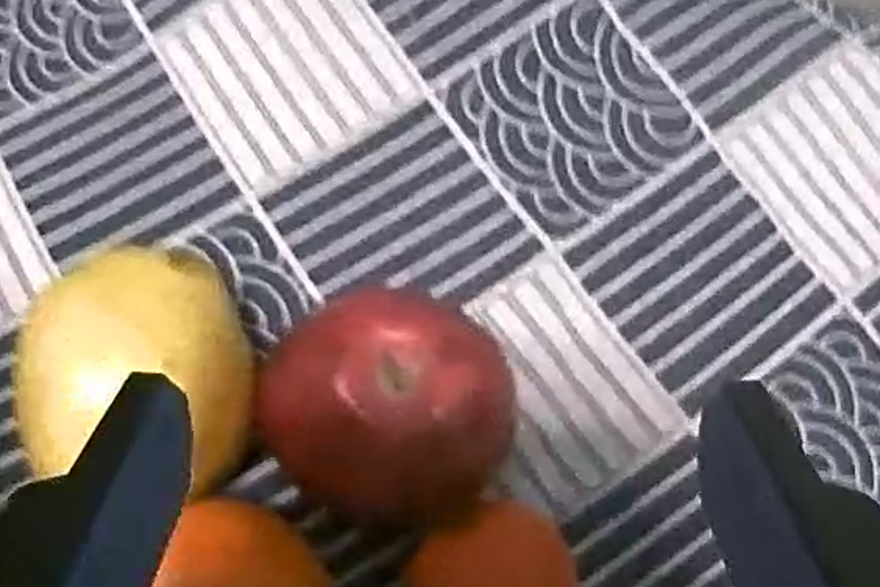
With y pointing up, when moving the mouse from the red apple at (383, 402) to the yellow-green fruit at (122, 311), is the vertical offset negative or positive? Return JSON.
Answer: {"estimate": "positive"}
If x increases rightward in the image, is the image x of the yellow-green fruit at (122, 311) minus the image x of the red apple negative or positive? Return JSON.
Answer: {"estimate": "negative"}
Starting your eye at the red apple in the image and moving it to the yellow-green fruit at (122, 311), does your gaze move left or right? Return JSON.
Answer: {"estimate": "left"}
